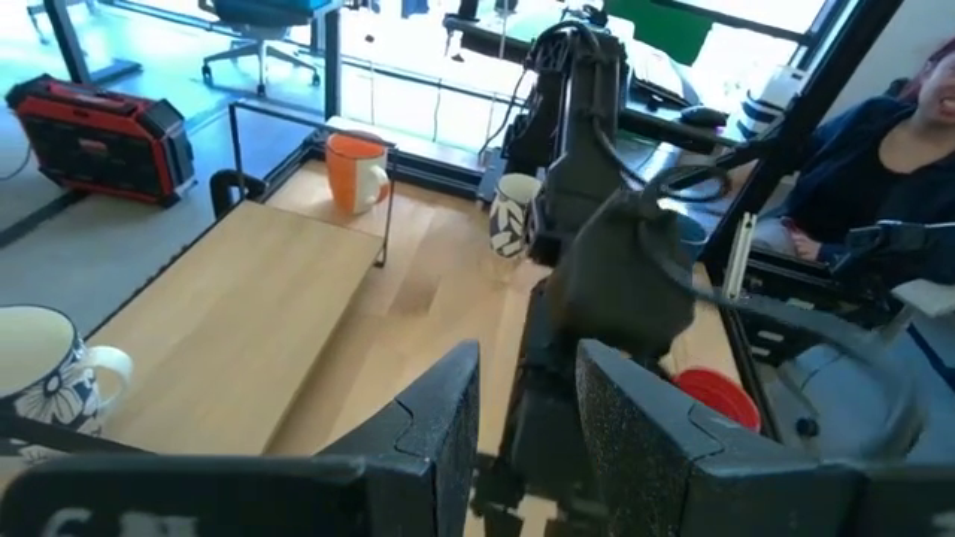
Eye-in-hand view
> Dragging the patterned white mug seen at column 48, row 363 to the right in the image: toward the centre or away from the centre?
toward the centre
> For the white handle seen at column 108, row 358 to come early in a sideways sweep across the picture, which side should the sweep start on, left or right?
left
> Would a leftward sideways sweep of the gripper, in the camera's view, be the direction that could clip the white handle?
yes
